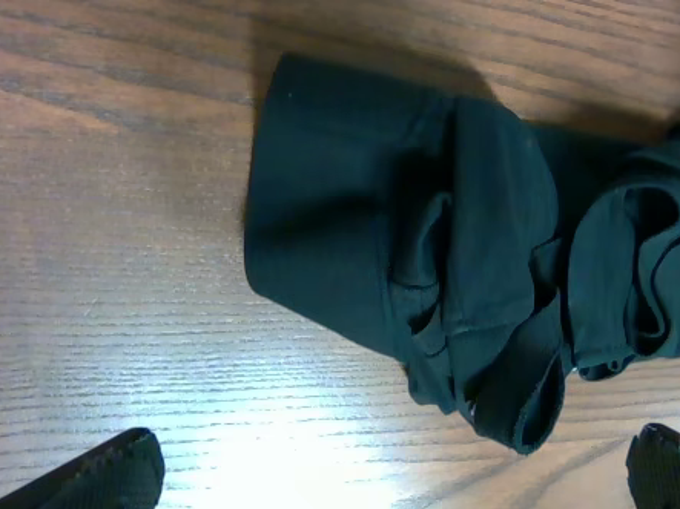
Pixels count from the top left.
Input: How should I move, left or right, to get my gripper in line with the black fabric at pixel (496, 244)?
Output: Right
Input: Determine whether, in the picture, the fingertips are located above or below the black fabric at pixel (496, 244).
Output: Below
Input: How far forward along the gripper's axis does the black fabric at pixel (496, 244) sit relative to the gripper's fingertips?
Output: About 124 mm
